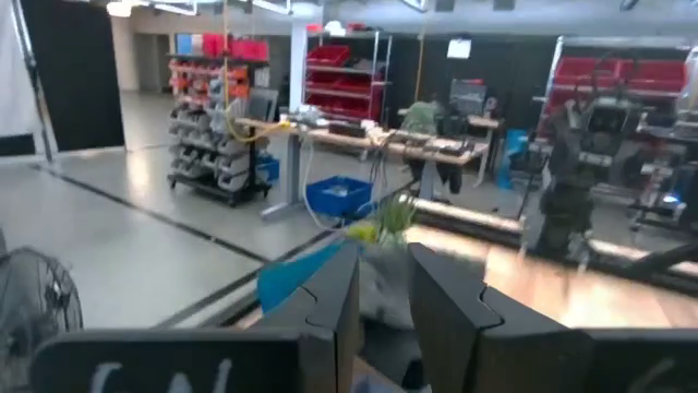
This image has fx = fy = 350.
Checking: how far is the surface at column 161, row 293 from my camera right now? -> 204 cm
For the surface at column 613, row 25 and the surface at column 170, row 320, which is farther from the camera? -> The surface at column 613, row 25
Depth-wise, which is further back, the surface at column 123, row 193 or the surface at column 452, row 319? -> The surface at column 123, row 193
